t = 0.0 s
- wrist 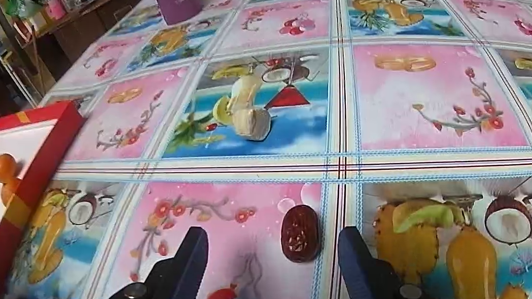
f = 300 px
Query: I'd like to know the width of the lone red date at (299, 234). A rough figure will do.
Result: 20 millimetres
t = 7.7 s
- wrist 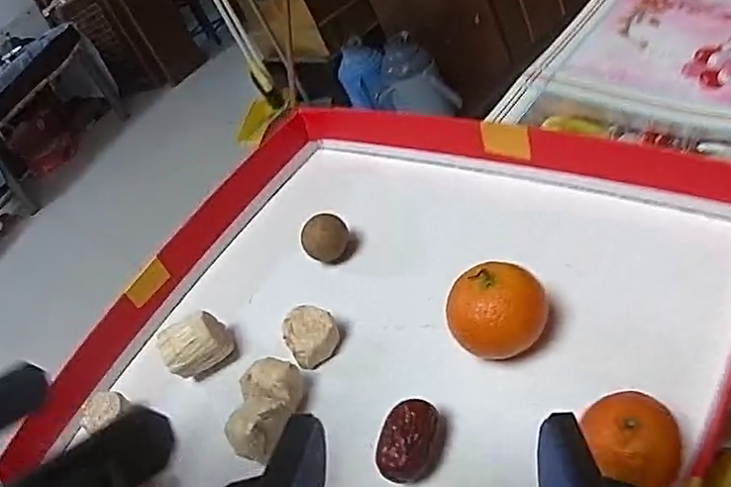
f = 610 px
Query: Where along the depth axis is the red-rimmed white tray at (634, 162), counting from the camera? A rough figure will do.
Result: 239 millimetres
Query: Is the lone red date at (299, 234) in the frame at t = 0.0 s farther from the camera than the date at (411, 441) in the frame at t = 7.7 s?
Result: no
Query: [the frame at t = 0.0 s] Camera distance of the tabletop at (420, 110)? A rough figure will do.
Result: 189 millimetres
